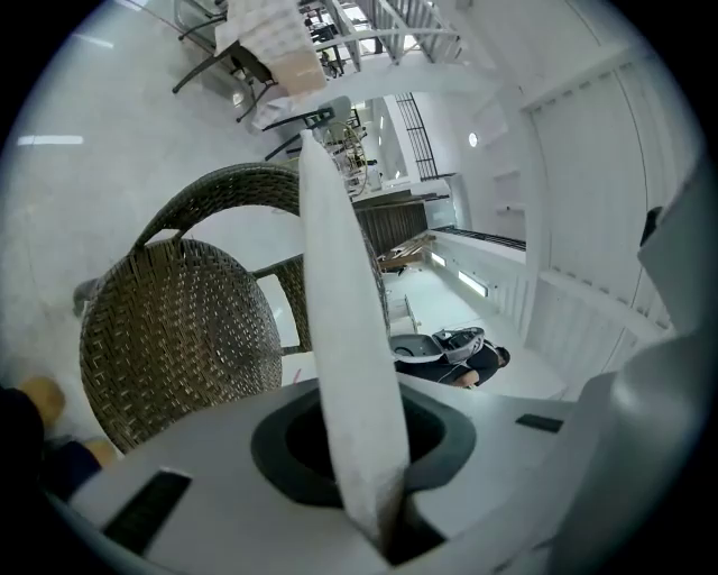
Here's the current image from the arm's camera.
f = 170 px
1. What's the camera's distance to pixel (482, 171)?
approx. 433 centimeters
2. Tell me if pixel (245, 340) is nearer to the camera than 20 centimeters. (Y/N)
N
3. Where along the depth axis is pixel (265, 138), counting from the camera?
approx. 98 centimeters
